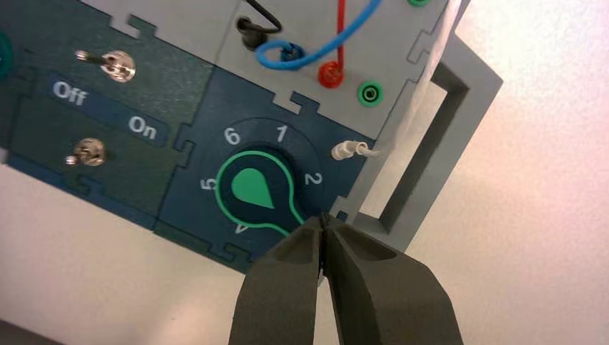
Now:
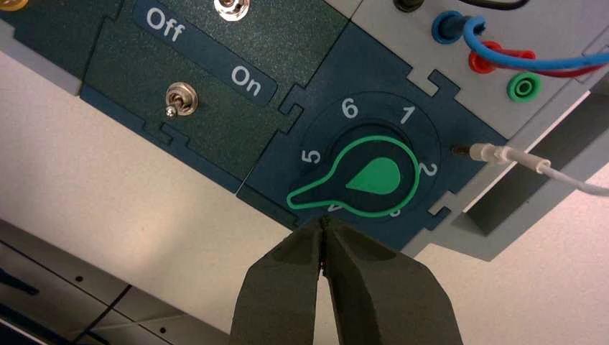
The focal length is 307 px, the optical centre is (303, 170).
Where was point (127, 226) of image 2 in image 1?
[86, 292]
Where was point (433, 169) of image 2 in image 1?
[318, 178]
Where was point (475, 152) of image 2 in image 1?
[333, 152]
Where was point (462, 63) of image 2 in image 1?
[314, 83]
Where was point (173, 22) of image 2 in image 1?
[76, 90]
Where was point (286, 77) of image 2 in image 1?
[174, 119]
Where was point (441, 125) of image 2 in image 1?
[313, 137]
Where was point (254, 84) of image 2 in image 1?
[149, 129]
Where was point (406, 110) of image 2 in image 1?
[279, 129]
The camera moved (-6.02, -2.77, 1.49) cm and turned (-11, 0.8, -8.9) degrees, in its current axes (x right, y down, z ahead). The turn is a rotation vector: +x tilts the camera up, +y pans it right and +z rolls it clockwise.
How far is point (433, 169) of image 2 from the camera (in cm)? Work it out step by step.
Match in image 1: (318, 178)
Lens distortion: small
Without the rotation = (318, 178) rotated by (11, -0.8, 8.9) degrees = (317, 121)
Parallax in x = 317 - 433 = -116 px
Pixels from centre = 317 - 303 = 14 px
Depth = (focal length * move right - pixels from centre * move ahead) / parallax = (307 * (-6.02) - 14 * 1.49) / (-116) = (-1848.14 - 20.86) / (-116) = -1869 / (-116) = 16.1 cm
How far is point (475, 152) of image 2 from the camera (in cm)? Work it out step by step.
Match in image 1: (333, 152)
Lens distortion: small
Without the rotation = (333, 152) rotated by (11, -0.8, 8.9) degrees = (337, 96)
Parallax in x = 337 - 475 = -138 px
Pixels from centre = 337 - 303 = 34 px
Depth = (focal length * move right - pixels from centre * move ahead) / parallax = (307 * (-6.02) - 34 * 1.49) / (-138) = (-1848.14 - 50.66) / (-138) = -1898.8 / (-138) = 13.8 cm
